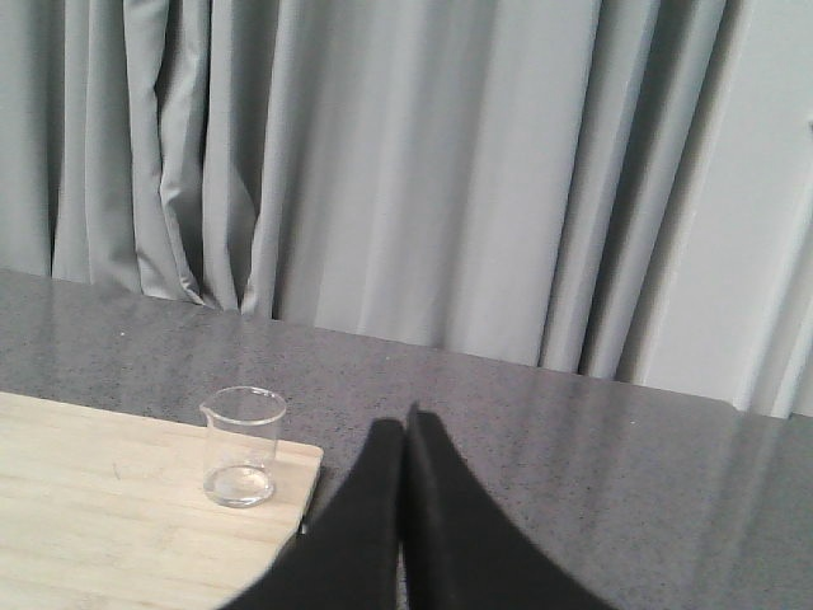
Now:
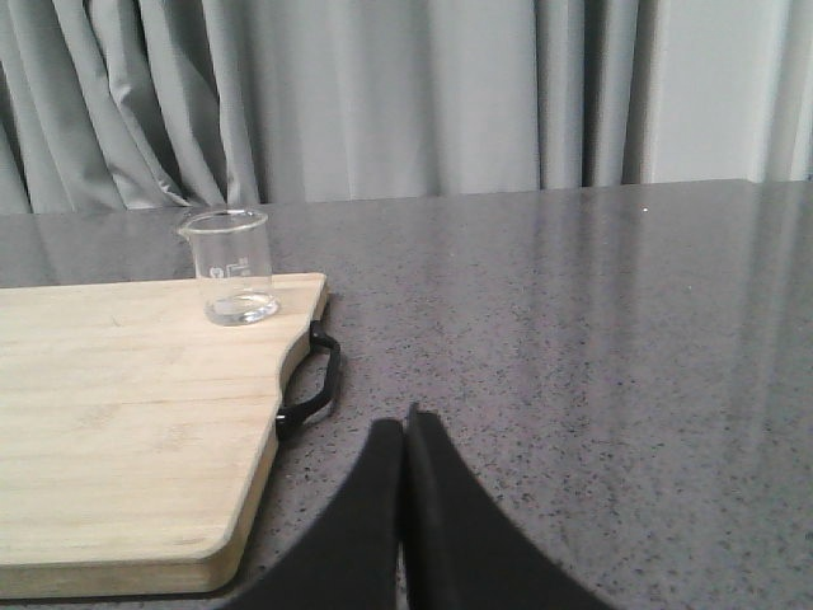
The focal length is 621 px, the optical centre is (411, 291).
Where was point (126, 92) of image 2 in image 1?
[174, 194]
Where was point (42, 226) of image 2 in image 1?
[58, 299]
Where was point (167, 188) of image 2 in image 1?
[187, 285]
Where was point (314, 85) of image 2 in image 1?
[349, 224]
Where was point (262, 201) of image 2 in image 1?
[273, 315]
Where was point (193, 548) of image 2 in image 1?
out of view
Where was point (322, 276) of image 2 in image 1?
[319, 452]
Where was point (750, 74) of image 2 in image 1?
[750, 311]
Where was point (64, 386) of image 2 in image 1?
[57, 558]
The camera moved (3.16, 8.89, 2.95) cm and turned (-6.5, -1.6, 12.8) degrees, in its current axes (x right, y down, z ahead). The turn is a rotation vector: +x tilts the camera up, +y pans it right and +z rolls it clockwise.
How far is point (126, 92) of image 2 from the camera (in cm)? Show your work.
Same point in image 1: (174, 194)
Lens distortion: small
With the camera's turn undone = (174, 194) rotated by (6.5, 1.6, -12.8) degrees = (166, 176)
Parallax in y = 176 - 92 = 84 px
Pixels from centre = 176 - 291 = -115 px
Depth = (focal length * move down - pixels from centre * move ahead) / parallax = (621 * 8.89 - (-115) * 2.95) / 84 = (5520.69 - (-339.25)) / 84 = 5859.94 / 84 = 69.8 cm
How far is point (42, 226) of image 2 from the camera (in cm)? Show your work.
Same point in image 1: (58, 299)
Lens distortion: small
With the camera's turn undone = (58, 299) rotated by (6.5, 1.6, -12.8) degrees = (84, 304)
Parallax in y = 304 - 226 = 78 px
Pixels from centre = 304 - 291 = 13 px
Depth = (focal length * move down - pixels from centre * move ahead) / parallax = (621 * 8.89 - 13 * 2.95) / 78 = (5520.69 - 38.35) / 78 = 5482.34 / 78 = 70.3 cm
